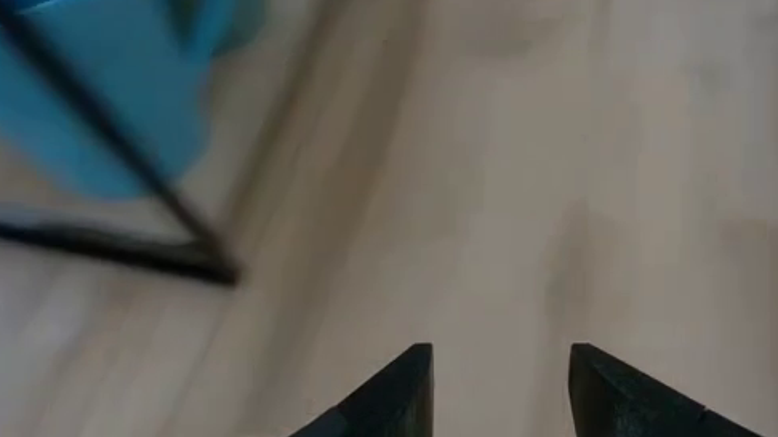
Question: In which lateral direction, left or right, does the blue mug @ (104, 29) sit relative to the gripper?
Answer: It's left for the blue mug @ (104, 29).

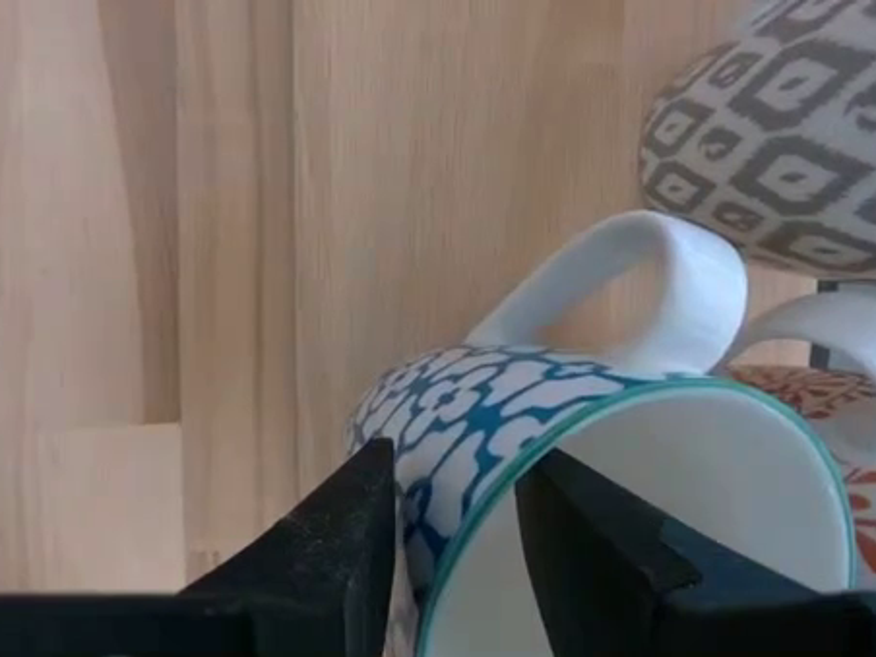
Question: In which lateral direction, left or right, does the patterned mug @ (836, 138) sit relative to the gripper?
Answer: It's right for the patterned mug @ (836, 138).

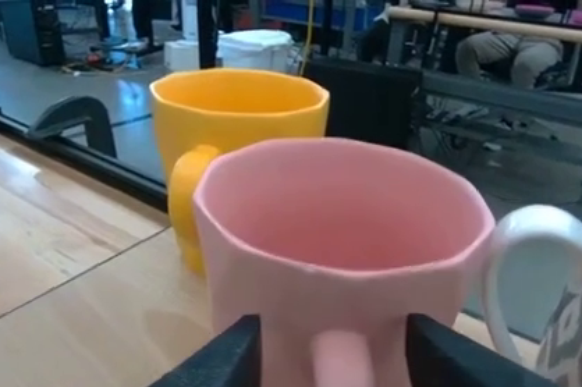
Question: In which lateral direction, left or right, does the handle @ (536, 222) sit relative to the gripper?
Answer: It's right for the handle @ (536, 222).

